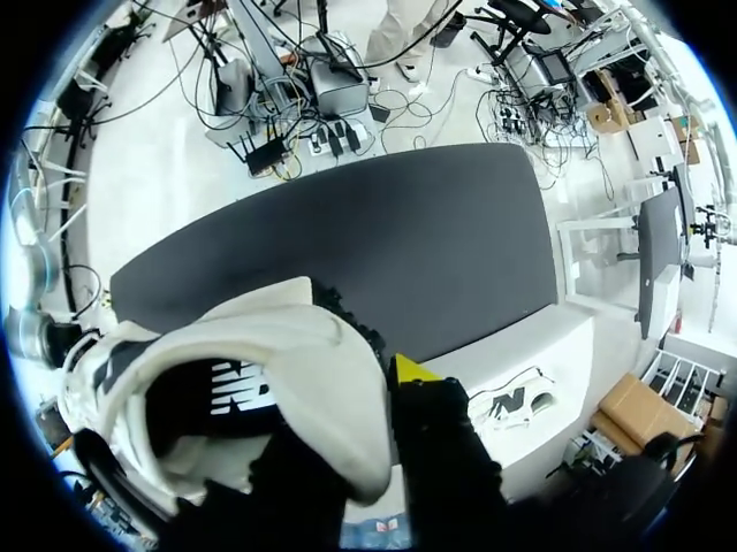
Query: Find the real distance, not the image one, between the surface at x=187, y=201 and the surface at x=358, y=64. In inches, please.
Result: 46.7 in
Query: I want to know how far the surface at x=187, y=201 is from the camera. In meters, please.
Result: 1.071 m
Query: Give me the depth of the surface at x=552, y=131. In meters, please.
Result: 1.093 m
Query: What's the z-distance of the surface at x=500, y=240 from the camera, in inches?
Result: 17.6 in
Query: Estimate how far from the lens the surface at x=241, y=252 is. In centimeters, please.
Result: 41.1 cm
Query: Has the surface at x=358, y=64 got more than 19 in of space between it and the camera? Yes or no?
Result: yes
